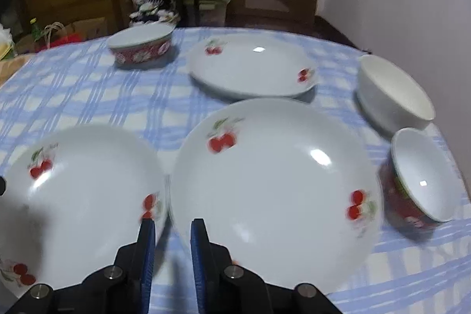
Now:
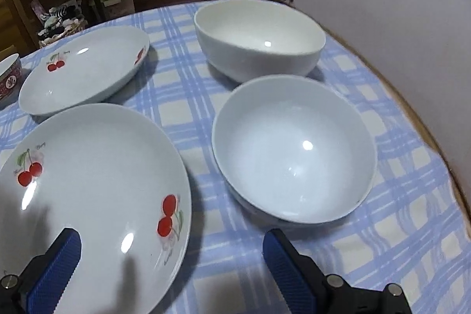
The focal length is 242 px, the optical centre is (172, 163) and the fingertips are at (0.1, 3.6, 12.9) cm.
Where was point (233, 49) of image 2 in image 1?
[391, 101]
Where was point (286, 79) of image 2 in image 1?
[423, 136]
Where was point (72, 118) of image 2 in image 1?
[277, 108]
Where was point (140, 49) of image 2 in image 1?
[303, 68]
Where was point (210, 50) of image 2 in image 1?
[372, 94]
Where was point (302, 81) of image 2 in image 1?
[430, 140]
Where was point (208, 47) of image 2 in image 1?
[371, 92]
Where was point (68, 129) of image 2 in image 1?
[270, 115]
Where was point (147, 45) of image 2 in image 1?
[312, 68]
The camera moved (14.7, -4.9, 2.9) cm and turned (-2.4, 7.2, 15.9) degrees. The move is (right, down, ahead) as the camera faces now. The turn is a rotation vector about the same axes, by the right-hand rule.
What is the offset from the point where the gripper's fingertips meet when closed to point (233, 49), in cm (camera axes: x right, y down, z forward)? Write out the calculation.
Match in image 1: (391, 101)
Lens distortion: too large to triangulate
Estimated depth ~ 17.6 cm
Right of the camera ~ 5.0 cm
Down from the camera ~ -9.3 cm
From the fingertips = (right, down, depth) - fingertips = (5.0, -9.3, 17.6) - (0.1, 3.6, 12.9) = (4.9, -12.9, 4.7) cm
Between the fingers? no
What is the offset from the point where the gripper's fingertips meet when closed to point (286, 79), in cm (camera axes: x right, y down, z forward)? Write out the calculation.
Match in image 1: (423, 136)
Lens distortion: too large to triangulate
Estimated depth ~ 15.6 cm
Right of the camera ~ 8.4 cm
Down from the camera ~ -6.2 cm
From the fingertips = (right, down, depth) - fingertips = (8.4, -6.2, 15.6) - (0.1, 3.6, 12.9) = (8.3, -9.8, 2.7) cm
Between the fingers? no
